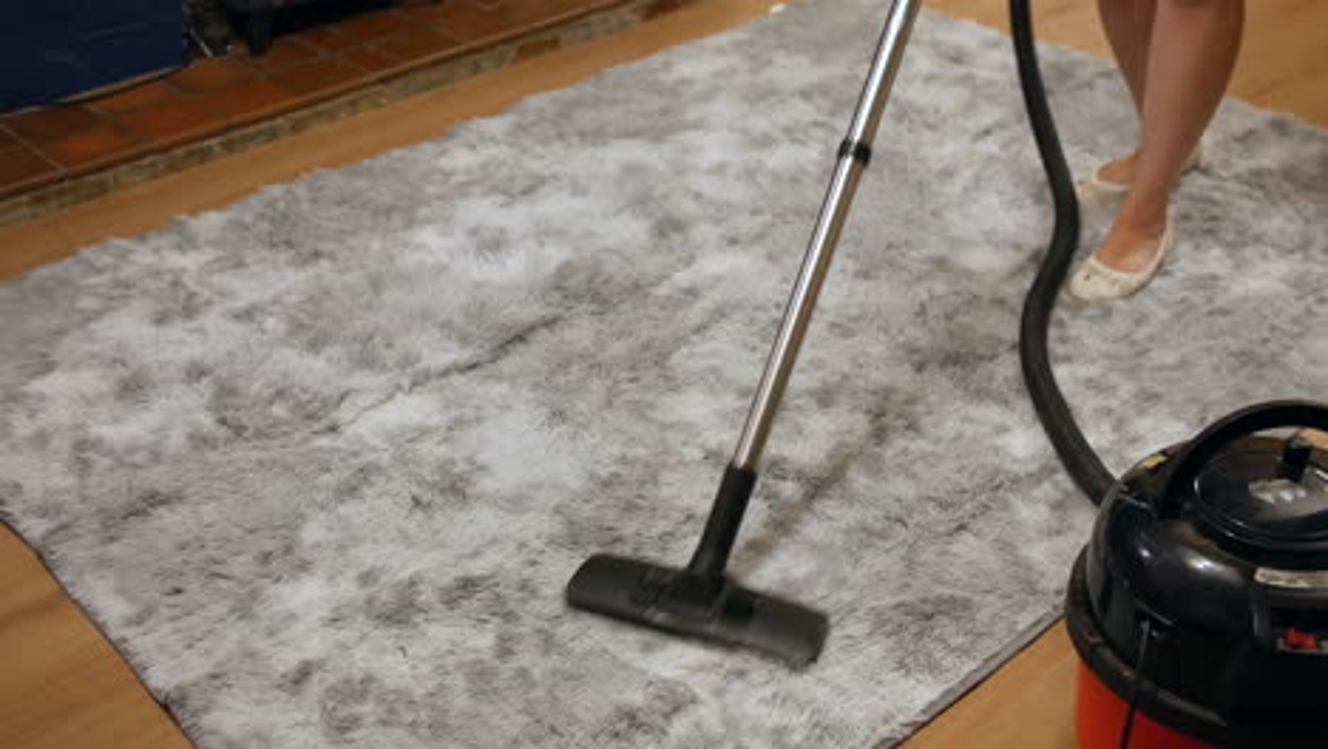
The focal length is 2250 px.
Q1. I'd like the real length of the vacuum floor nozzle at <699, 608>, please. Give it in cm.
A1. 28.5 centimeters

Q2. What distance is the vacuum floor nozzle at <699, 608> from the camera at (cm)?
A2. 248.9 centimeters

